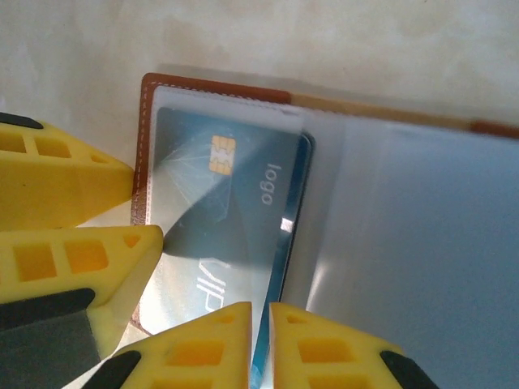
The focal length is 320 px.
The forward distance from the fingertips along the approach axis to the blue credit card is 29 mm.
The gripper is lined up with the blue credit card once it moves 9 mm left and 34 mm up.
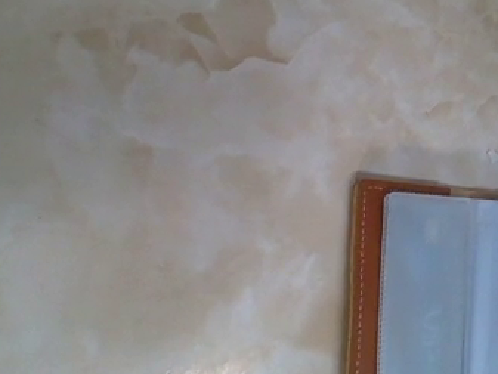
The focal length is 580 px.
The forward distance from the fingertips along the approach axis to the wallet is 137 mm.
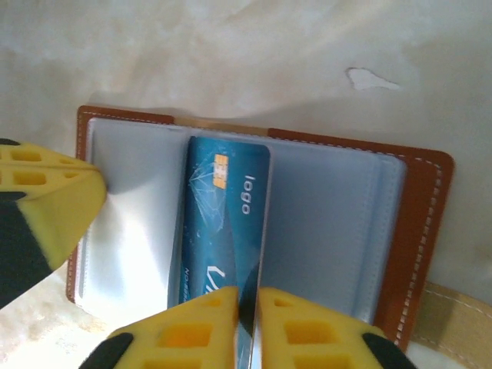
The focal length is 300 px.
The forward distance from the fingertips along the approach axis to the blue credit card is 20 mm.
